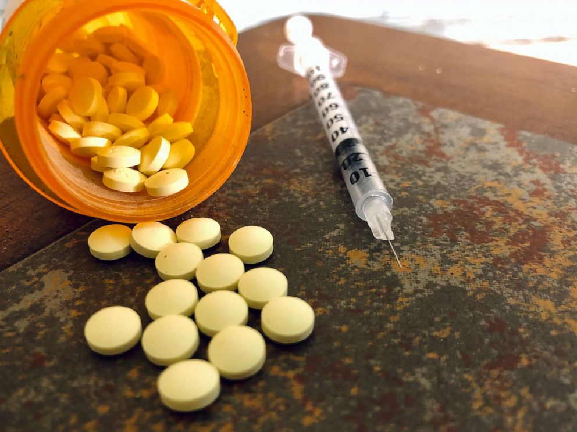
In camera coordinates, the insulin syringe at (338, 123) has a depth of 0.173 metres.
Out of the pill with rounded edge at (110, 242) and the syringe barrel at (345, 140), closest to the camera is the pill with rounded edge.
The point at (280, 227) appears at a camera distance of 0.151 metres.
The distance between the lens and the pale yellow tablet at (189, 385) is 0.120 metres.
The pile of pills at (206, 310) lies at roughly 0.132 metres from the camera.
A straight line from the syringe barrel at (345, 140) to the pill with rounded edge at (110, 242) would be 0.055 metres long.
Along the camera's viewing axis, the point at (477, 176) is 0.164 metres out.
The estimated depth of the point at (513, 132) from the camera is 0.177 metres.
